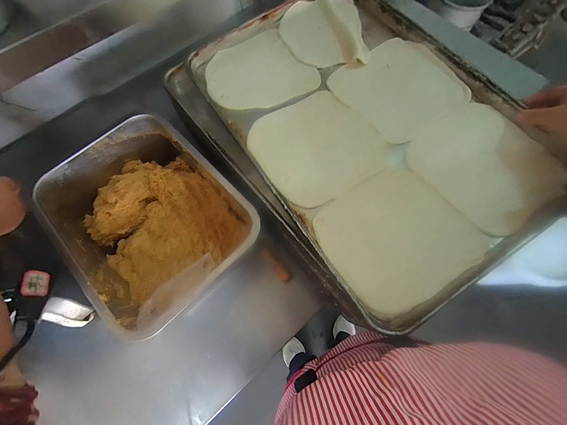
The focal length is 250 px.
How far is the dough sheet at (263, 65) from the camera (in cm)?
48.1
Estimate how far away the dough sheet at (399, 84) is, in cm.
45.2
